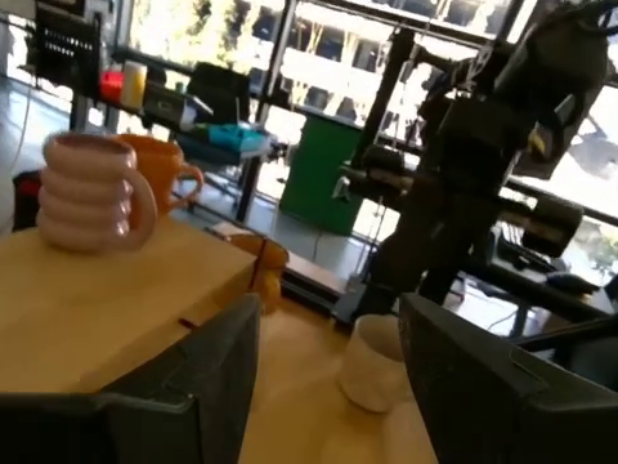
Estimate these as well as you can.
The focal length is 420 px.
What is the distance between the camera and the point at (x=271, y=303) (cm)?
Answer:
64.3cm or so.
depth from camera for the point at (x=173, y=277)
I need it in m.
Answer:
Roughly 0.439m.
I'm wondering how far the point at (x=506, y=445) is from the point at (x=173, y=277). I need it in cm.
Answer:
I get 41.5cm.
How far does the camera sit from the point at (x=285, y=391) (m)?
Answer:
0.551m.
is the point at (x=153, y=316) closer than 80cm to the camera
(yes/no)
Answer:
yes
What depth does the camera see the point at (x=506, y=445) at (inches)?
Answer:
Close to 2.5in.
